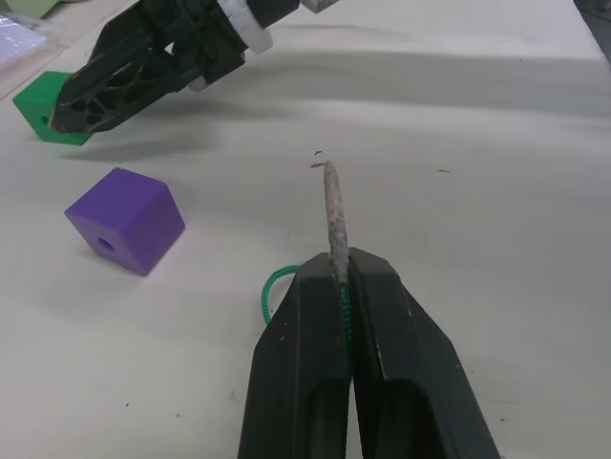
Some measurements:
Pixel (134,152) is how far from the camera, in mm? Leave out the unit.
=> 207
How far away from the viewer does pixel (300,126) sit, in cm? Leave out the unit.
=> 21.2
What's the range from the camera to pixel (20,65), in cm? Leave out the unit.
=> 28.5
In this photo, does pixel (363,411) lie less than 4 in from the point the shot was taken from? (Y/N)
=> Y
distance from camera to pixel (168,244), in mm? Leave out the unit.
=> 162
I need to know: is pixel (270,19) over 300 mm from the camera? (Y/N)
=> N
